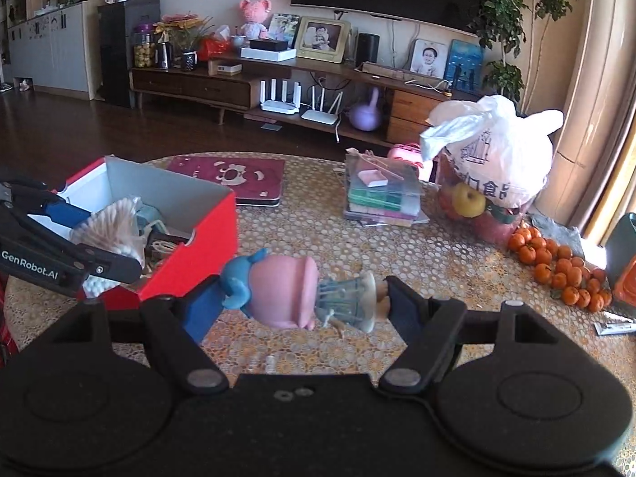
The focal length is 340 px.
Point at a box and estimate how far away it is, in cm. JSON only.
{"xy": [198, 206], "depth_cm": 49.3}
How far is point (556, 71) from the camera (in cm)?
128.0
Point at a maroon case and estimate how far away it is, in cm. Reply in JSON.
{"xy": [255, 180], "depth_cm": 65.5}
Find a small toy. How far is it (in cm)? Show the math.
Position in the image: (278, 290)
Endpoints: (220, 279), (389, 309)
Span in pixels = √((389 − 220)² + (309 − 279)²) = 172 px
Real span ≈ 6.5 cm
Distance = focal length × real span / span in pixels = 340 × 6.5 / 172 = 12.8 cm
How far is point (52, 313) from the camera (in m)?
0.358
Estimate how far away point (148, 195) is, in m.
0.522
